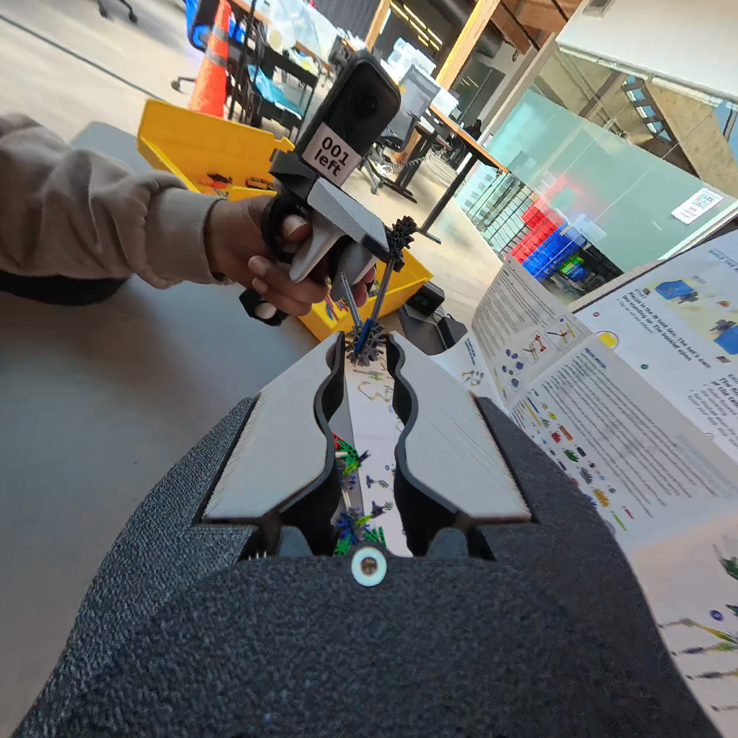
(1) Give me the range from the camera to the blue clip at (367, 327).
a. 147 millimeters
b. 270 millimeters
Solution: a
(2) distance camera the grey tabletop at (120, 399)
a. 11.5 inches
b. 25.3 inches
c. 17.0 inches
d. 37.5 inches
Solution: a
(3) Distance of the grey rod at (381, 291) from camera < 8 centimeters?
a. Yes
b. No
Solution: b
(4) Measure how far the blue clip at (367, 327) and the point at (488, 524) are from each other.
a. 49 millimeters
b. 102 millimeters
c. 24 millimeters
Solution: b
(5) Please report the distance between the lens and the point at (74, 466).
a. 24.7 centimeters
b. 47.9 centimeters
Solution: a
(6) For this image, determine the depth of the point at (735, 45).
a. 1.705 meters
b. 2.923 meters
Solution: b
